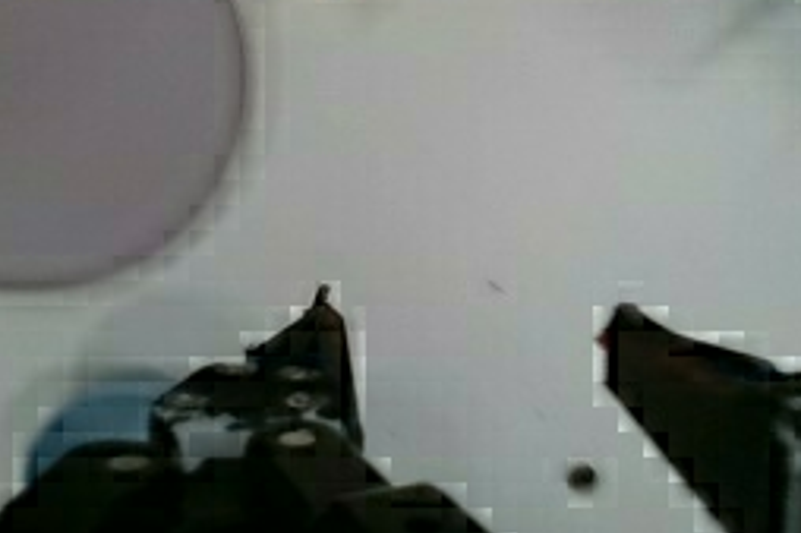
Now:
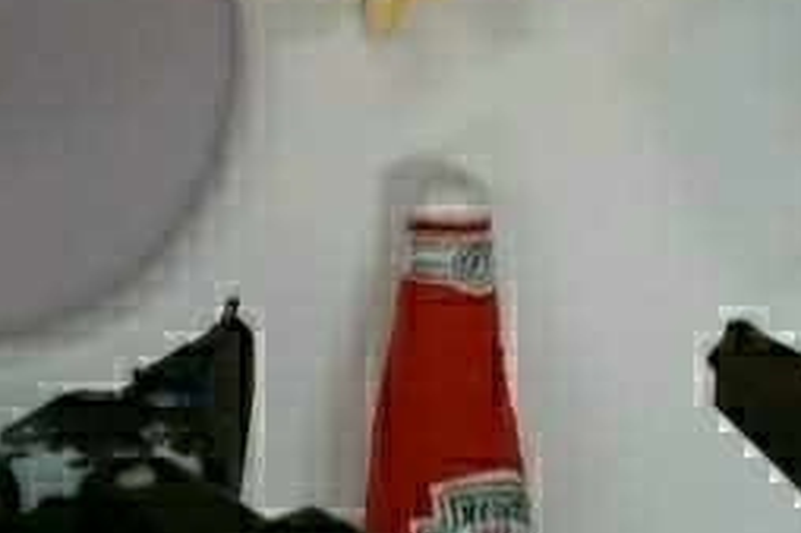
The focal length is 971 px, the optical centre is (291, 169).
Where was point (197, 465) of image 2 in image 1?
on the gripper
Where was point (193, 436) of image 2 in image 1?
on the gripper
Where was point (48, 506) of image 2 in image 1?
on the gripper
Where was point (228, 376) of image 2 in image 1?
on the gripper
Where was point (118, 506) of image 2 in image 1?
on the gripper
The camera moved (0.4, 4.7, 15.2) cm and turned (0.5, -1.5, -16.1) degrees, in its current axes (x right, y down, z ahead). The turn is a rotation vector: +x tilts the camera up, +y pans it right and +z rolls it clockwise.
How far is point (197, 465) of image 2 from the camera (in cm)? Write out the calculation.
Match in image 1: it moves with the camera, so can't triangulate
Estimated depth: about 10.7 cm
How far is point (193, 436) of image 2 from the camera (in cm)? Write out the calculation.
Match in image 1: it moves with the camera, so can't triangulate
Estimated depth: about 11.1 cm
